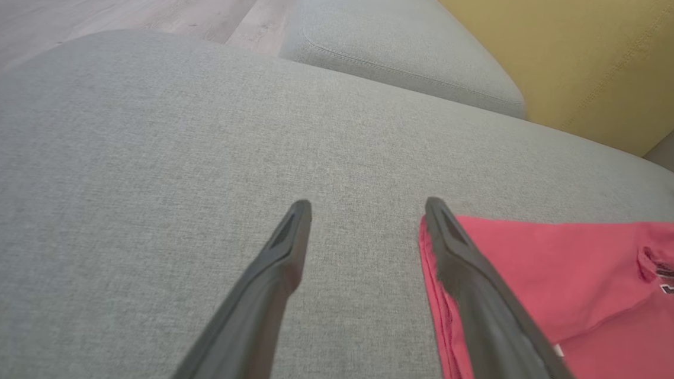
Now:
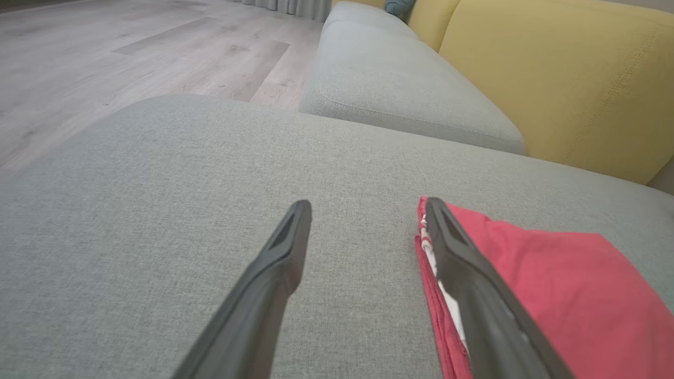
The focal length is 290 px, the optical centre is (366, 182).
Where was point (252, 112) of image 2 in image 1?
[219, 54]
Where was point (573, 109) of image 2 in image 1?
[582, 72]
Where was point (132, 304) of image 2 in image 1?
[48, 314]
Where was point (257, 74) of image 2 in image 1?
[234, 13]
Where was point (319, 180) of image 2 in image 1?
[300, 145]
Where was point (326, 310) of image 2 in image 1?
[306, 316]
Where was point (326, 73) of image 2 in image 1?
[311, 13]
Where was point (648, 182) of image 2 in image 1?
[646, 153]
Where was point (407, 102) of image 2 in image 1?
[403, 52]
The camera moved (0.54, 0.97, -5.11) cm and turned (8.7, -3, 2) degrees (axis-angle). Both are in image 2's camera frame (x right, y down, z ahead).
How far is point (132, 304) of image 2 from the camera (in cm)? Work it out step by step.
In image 1: (48, 314)
Lens distortion: too large to triangulate
Depth ≈ 17.1 cm
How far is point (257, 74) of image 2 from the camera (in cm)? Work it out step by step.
In image 1: (234, 13)
Lens distortion: small
Corrected for the turn = (234, 13) rotated by (-8.7, 3, -2) degrees = (256, 74)
Shift in x = 256 − 257 = -1 px, too small to triangulate
Depth ≈ 154.9 cm
